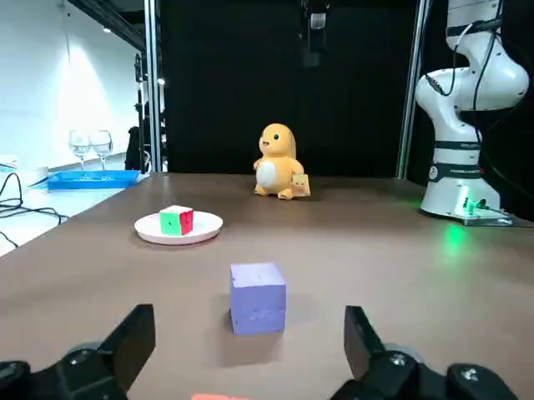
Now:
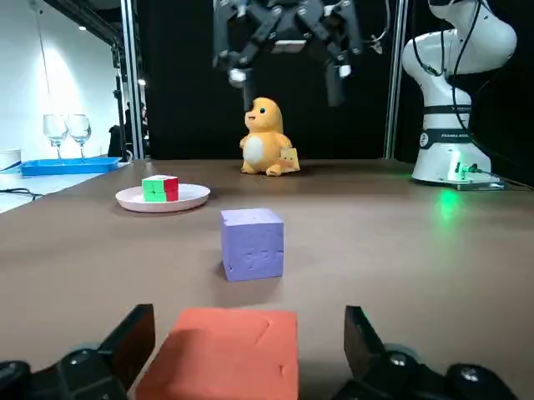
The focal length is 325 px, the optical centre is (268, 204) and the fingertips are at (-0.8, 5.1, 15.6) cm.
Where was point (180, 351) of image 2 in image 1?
out of view
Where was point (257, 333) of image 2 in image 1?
out of view
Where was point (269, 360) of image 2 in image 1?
out of view
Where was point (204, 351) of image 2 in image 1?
out of view
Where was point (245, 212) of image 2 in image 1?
[251, 269]
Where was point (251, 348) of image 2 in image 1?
out of view
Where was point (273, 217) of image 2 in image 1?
[277, 275]
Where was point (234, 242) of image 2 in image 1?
[240, 300]
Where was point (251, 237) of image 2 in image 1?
[256, 296]
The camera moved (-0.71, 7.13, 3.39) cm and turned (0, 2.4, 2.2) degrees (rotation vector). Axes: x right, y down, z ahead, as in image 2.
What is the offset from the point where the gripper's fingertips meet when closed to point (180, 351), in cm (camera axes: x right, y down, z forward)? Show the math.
In image 1: out of view, so can't triangulate
Estimated depth ≈ 14.2 cm
Right of the camera = (x − centre x) × depth ÷ focal length = (180 − 268) × 14.2 ÷ 325 = -3.8 cm
Down from the camera = (y − centre y) × depth ÷ focal length = (351 − 204) × 14.2 ÷ 325 = 6.4 cm
Offset = (right, down, depth) − fingertips = (-3.8, 6.4, 14.2) − (-0.8, 5.1, 15.6) = (-3.0, 1.3, -1.4) cm
Would the fingertips close on that exact spot? maybe
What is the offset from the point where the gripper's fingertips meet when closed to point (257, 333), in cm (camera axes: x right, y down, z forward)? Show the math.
In image 1: out of view, so can't triangulate
Estimated depth ≈ 15.5 cm
Right of the camera = (x − centre x) × depth ÷ focal length = (257 − 268) × 15.5 ÷ 325 = -0.5 cm
Down from the camera = (y − centre y) × depth ÷ focal length = (333 − 204) × 15.5 ÷ 325 = 6.2 cm
Offset = (right, down, depth) − fingertips = (-0.5, 6.2, 15.5) − (-0.8, 5.1, 15.6) = (0.3, 1.1, -0.1) cm
Would the fingertips close on that exact spot? maybe
